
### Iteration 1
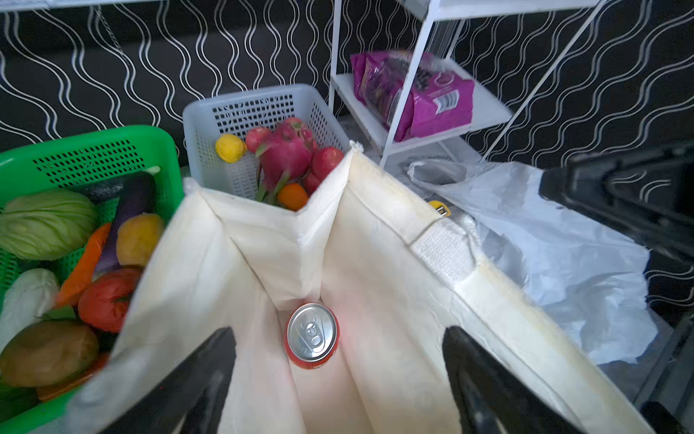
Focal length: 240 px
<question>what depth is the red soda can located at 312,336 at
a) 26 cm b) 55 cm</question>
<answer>a</answer>
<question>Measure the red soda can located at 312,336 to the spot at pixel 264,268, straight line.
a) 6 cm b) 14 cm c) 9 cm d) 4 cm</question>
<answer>c</answer>
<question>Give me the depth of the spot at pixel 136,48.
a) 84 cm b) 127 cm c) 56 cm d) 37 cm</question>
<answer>d</answer>
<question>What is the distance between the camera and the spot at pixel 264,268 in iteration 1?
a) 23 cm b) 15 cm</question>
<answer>a</answer>

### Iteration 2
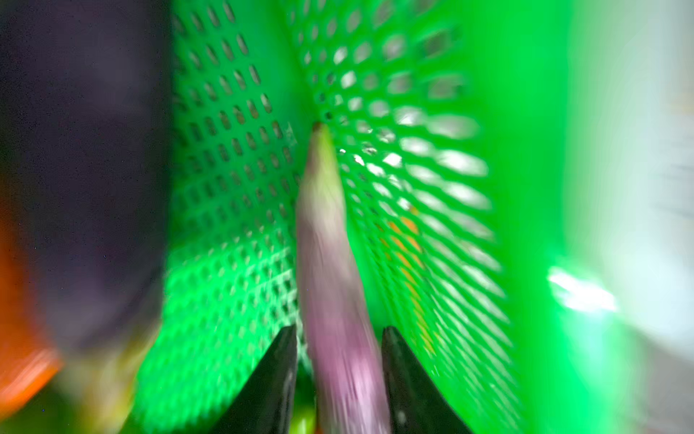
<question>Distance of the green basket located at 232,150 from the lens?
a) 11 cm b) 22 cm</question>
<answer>a</answer>
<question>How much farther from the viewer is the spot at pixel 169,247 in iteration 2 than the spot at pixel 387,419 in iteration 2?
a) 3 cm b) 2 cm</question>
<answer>a</answer>
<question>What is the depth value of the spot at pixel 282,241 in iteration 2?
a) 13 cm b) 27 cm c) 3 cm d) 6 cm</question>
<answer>a</answer>
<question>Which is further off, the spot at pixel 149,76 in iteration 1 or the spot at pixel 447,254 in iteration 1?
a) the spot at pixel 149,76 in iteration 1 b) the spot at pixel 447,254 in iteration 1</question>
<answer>a</answer>
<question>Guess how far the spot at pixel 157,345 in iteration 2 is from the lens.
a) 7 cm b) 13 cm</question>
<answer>b</answer>
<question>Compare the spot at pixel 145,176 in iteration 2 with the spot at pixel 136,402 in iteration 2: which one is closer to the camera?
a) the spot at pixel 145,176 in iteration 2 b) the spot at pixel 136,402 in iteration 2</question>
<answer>a</answer>
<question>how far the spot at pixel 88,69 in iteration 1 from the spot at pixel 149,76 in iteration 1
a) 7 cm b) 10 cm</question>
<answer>a</answer>
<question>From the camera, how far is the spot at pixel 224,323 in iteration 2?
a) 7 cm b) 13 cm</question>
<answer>b</answer>
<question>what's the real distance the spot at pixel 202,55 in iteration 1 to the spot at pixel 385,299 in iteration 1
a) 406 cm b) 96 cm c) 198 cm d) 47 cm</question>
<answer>d</answer>
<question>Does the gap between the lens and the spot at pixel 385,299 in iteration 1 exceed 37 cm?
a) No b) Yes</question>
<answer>a</answer>
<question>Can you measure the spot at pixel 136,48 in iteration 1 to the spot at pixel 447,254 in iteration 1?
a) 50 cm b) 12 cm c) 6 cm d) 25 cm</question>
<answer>a</answer>
